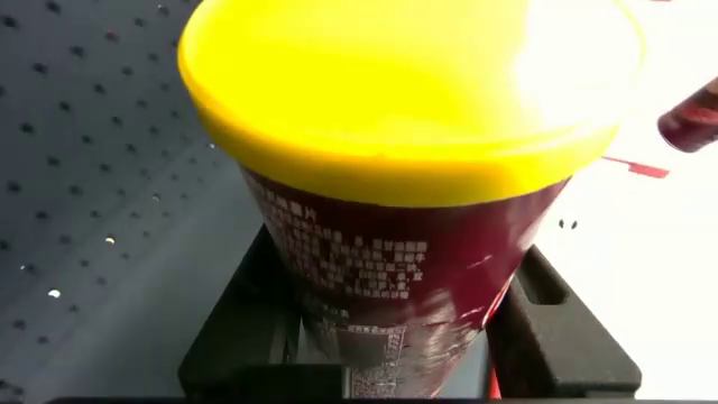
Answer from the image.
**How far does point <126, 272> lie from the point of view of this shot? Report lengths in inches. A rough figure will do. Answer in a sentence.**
Point <126, 272> has a depth from the camera of 12 in.

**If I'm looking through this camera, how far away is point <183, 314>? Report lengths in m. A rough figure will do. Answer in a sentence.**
Along the camera's viewing axis, point <183, 314> is 0.29 m out.

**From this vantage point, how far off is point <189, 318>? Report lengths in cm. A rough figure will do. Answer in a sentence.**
The estimated depth of point <189, 318> from the camera is 29 cm.

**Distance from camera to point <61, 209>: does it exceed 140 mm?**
yes

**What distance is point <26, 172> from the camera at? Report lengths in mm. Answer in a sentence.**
Point <26, 172> lies at roughly 220 mm from the camera.

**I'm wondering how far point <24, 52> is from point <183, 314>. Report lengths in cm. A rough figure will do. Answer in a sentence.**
The distance from point <183, 314> to point <24, 52> is 20 cm.

